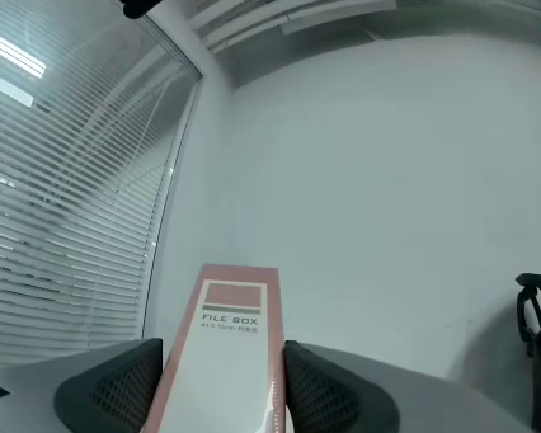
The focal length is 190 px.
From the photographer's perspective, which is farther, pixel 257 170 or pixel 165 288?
pixel 257 170

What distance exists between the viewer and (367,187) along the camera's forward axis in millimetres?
694

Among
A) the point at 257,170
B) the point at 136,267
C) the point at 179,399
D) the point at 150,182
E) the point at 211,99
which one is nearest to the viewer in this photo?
the point at 179,399

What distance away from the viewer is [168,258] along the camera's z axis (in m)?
0.565

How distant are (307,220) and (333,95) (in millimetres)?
717

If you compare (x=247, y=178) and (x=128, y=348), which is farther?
(x=247, y=178)

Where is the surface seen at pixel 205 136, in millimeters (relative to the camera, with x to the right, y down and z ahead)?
(-313, -415, 918)

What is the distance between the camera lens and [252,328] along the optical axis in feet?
0.291

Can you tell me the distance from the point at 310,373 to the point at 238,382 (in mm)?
31

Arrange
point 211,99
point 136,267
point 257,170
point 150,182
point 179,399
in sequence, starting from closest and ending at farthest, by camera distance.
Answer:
point 179,399 → point 136,267 → point 150,182 → point 257,170 → point 211,99

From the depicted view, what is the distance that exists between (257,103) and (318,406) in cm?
137.2

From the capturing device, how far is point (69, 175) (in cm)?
33.5

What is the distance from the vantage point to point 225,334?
8.3 cm

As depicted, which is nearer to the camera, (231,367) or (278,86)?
(231,367)

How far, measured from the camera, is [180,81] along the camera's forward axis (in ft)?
2.882

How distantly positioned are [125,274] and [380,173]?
93.5cm

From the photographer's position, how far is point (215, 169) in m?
0.953

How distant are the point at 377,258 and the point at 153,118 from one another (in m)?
0.964

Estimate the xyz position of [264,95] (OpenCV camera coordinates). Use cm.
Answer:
(-0.8, -77.9, 118.4)

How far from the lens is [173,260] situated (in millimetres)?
583

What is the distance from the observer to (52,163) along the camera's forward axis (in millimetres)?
292

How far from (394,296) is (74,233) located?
91.2 cm

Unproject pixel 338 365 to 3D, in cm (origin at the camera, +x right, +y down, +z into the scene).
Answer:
(2.6, 5.0, 5.5)
